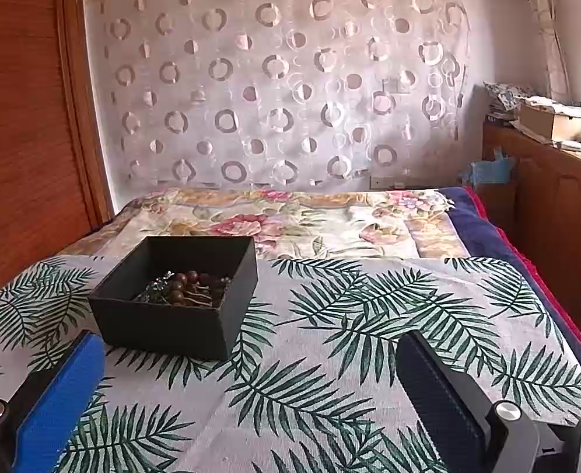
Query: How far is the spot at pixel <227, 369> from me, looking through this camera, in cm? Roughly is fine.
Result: around 28 centimeters
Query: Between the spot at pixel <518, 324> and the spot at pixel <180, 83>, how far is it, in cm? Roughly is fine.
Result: around 218 centimeters
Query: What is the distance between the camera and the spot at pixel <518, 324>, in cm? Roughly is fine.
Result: around 29 centimeters
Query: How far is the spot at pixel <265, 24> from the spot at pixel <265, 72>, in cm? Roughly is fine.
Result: around 29 centimeters
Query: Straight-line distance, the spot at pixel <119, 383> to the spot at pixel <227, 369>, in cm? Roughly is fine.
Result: around 9 centimeters
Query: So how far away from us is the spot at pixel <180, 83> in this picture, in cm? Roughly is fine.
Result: around 200 centimeters
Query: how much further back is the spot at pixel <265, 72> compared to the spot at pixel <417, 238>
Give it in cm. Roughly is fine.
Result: around 86 centimeters
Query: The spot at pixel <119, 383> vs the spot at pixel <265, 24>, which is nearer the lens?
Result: the spot at pixel <119, 383>
